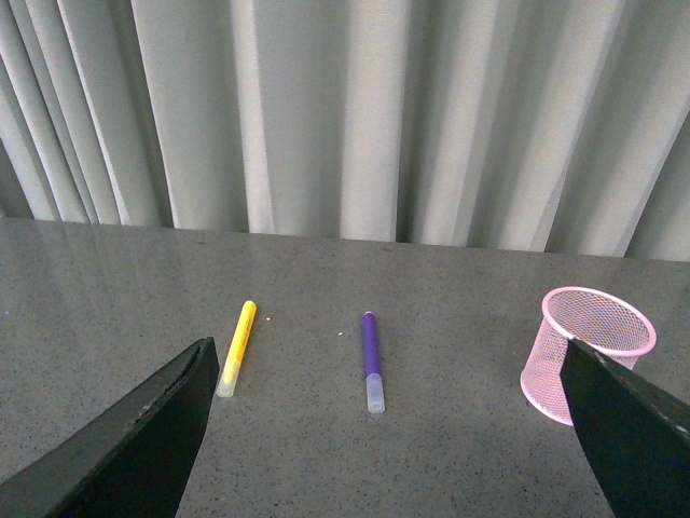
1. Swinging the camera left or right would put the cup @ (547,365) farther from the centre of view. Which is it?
left
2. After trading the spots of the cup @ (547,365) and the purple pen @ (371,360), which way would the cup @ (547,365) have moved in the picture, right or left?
left
